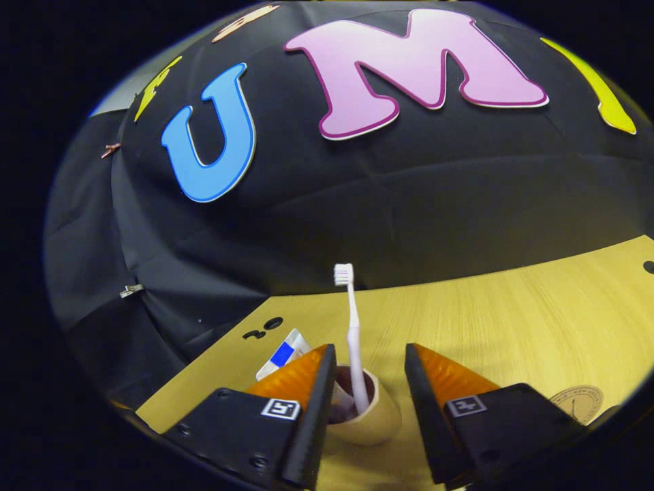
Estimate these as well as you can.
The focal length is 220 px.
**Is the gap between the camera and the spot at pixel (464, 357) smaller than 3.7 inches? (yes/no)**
No.

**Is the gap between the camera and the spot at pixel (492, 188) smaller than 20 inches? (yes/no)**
Yes.

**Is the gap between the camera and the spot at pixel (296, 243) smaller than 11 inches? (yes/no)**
No.

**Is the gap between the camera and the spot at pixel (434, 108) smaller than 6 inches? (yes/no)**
No.

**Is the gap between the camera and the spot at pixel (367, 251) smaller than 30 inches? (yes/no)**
Yes.

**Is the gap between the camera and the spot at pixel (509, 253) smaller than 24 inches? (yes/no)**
Yes.

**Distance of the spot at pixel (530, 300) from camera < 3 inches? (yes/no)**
No.

